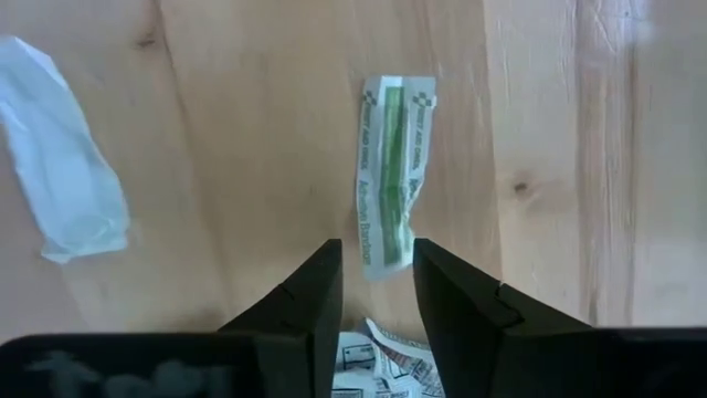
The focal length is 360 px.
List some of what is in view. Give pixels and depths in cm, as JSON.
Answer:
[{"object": "green-striped sachet", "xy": [389, 175], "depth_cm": 11.0}]

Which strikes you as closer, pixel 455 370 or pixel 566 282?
pixel 455 370

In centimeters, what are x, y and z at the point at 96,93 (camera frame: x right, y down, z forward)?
(-6.4, -2.6, 9.0)

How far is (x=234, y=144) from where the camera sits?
0.326 ft

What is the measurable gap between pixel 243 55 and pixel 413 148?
0.180ft

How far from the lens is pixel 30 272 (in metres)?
0.097

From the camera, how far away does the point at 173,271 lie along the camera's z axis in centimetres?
10.4

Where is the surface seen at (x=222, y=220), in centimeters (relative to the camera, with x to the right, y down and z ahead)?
(-3.7, 0.7, 10.4)

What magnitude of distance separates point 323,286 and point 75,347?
0.045 meters

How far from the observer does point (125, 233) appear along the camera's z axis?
0.099 meters

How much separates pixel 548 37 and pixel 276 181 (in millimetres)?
95

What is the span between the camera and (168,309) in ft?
0.351

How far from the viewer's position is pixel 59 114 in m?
0.087

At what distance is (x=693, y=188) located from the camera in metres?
0.138

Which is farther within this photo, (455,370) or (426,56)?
(426,56)

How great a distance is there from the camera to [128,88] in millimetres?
91

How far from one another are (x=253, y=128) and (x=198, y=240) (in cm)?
3.6

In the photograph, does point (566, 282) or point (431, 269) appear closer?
point (431, 269)
